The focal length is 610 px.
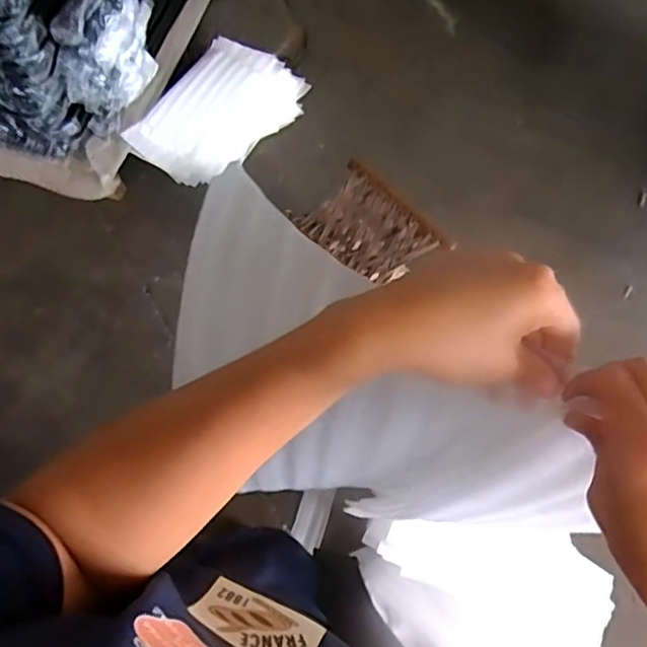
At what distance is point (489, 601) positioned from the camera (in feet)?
3.784

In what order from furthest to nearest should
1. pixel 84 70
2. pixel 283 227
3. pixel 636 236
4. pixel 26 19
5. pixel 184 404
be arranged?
pixel 636 236, pixel 84 70, pixel 26 19, pixel 283 227, pixel 184 404

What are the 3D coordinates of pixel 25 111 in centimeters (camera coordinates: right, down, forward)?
(-61.7, -44.0, 125.4)

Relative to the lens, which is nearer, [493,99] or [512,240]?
[512,240]

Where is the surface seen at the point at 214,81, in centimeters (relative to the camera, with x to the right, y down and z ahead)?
(-26.7, -59.2, 148.1)

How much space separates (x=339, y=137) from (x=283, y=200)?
238 mm

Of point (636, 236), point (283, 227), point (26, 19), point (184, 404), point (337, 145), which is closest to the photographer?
point (184, 404)

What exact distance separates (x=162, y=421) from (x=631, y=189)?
5.329ft

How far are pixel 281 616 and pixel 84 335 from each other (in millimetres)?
1234

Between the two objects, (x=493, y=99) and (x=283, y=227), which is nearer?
(x=283, y=227)

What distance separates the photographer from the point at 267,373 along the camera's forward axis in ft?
0.887

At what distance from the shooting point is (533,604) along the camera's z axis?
1.136 metres

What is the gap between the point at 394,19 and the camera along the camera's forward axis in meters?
1.747

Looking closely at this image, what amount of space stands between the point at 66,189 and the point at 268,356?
53.71 inches

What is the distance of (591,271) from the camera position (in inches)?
57.77

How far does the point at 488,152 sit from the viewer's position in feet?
5.418

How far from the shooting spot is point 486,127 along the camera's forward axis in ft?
5.552

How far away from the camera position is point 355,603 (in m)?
0.398

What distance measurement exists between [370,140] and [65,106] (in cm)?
76.4

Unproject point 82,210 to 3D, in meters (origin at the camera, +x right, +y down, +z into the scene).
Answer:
(-0.600, -0.282, 1.508)

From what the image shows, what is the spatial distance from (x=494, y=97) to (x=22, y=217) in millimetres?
1302

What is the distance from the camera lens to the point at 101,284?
155.4 cm

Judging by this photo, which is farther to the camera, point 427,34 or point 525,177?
point 427,34
